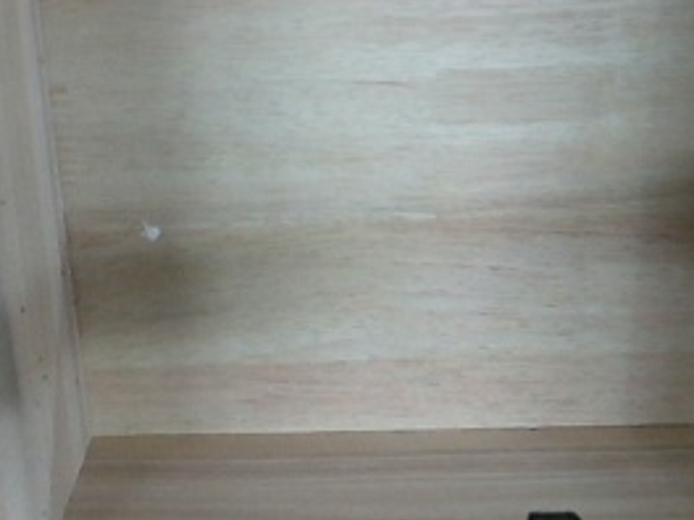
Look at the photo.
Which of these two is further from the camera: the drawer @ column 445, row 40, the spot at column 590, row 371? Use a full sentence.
Of the drawer @ column 445, row 40 and the spot at column 590, row 371, the camera is farther from the spot at column 590, row 371.

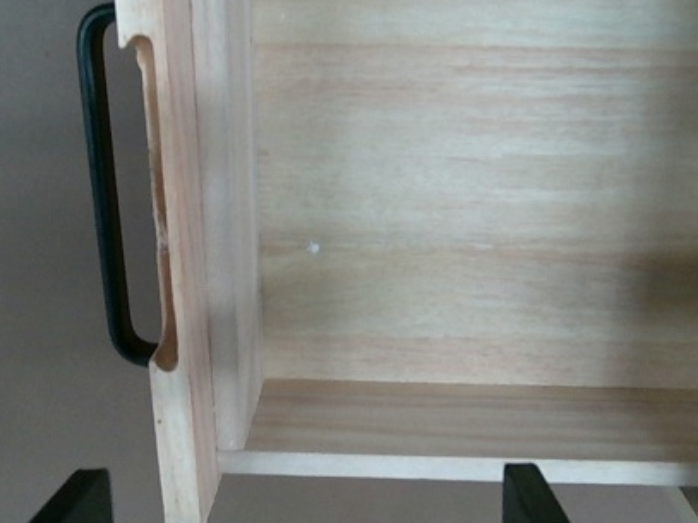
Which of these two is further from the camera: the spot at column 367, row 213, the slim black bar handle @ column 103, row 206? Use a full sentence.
Of the spot at column 367, row 213 and the slim black bar handle @ column 103, row 206, the camera is farther from the spot at column 367, row 213.

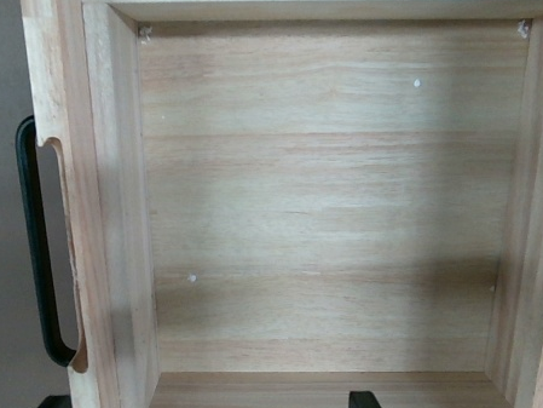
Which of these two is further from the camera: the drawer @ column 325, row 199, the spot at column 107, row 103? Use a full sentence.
Of the drawer @ column 325, row 199 and the spot at column 107, row 103, the camera is farther from the drawer @ column 325, row 199.

